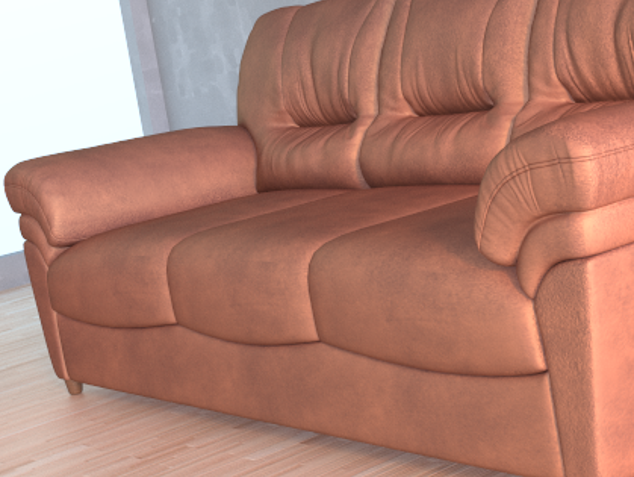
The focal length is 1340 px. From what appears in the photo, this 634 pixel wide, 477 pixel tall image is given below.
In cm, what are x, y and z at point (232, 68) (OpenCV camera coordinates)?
(-37, -75, 593)

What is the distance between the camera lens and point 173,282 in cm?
312

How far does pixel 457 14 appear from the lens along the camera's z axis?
10.7ft

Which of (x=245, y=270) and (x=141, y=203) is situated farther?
(x=141, y=203)

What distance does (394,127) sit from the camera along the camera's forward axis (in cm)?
339

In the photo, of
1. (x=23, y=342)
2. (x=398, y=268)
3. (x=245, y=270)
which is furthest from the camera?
(x=23, y=342)

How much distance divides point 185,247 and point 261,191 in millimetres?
832

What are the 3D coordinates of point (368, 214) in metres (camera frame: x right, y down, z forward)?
(0.11, -0.05, 2.91)

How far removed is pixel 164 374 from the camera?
10.7 feet

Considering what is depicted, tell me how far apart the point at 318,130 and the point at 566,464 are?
1.70 meters

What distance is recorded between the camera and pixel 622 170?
2.06 m

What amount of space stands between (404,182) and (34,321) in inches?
86.5

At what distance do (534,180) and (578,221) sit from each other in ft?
0.32

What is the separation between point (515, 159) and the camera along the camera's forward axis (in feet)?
7.02

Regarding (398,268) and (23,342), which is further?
(23,342)

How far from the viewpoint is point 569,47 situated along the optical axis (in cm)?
294

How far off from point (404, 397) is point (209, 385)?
0.71 meters

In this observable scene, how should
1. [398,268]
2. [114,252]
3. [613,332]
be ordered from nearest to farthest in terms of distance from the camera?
[613,332] < [398,268] < [114,252]

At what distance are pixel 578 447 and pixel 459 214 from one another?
623 millimetres

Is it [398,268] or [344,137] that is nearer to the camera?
[398,268]

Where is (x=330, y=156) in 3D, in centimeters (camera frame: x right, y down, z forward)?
(4, -22, 355)

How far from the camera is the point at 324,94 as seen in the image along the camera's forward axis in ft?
12.1

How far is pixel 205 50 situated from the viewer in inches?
239
